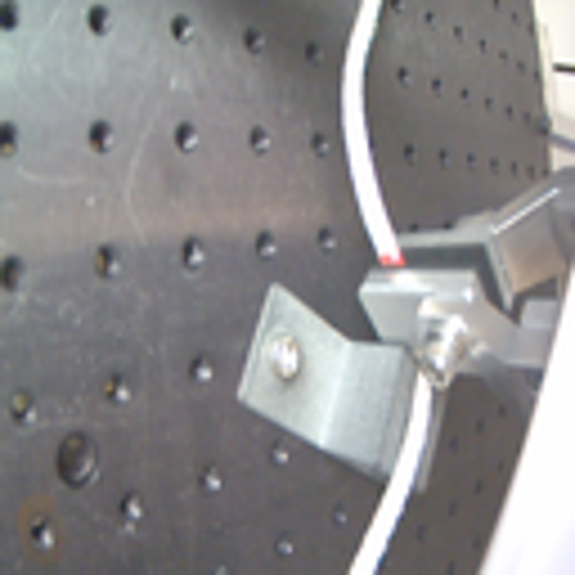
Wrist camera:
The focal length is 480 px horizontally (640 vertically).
Let me know the depth of pixel <253, 244>. Give it in centimeters. Tell me briefly.
The photo places pixel <253, 244> at a depth of 14.0 cm.

closer to camera: pixel <491, 110> or pixel <348, 204>? Use a full sentence.
Of the two, pixel <491, 110> and pixel <348, 204>, the one nearest the camera is pixel <348, 204>.

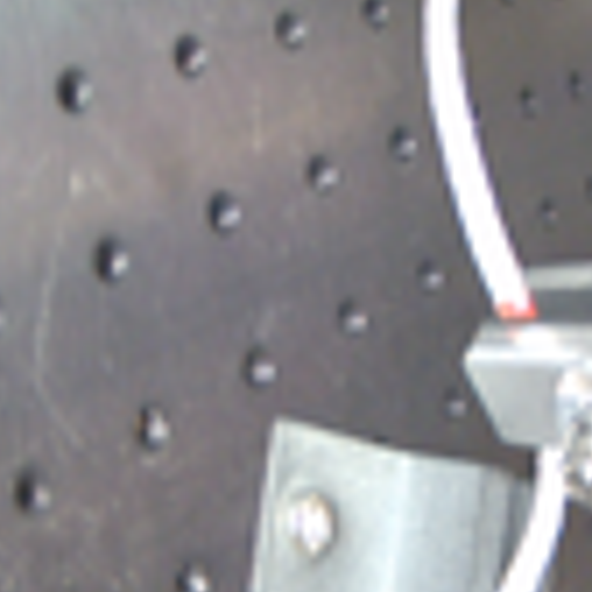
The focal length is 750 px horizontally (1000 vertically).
Let me know the depth of the perforated black board at <116, 222>. Give it in centimeters. Use a full sentence.
The photo places the perforated black board at <116, 222> at a depth of 13.4 cm.

